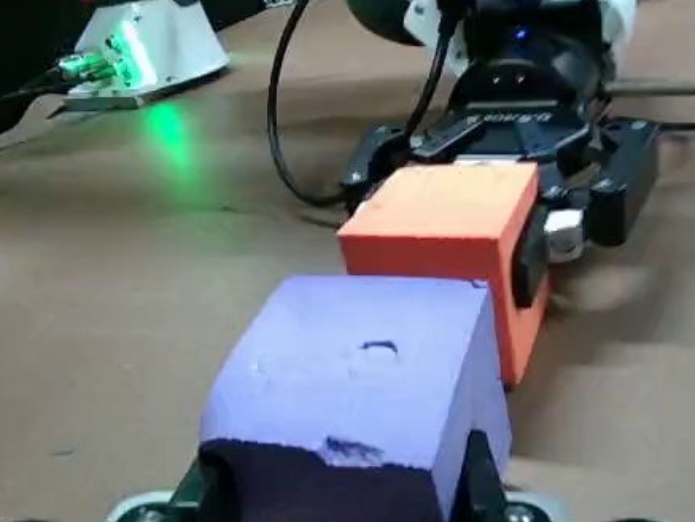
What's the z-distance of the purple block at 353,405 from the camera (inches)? 5.0 inches
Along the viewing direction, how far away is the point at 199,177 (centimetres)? 49.4 centimetres
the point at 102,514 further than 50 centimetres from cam no
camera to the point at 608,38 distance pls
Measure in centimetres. 32.6 centimetres
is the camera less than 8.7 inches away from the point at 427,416 yes
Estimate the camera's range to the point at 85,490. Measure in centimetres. 22.8 centimetres
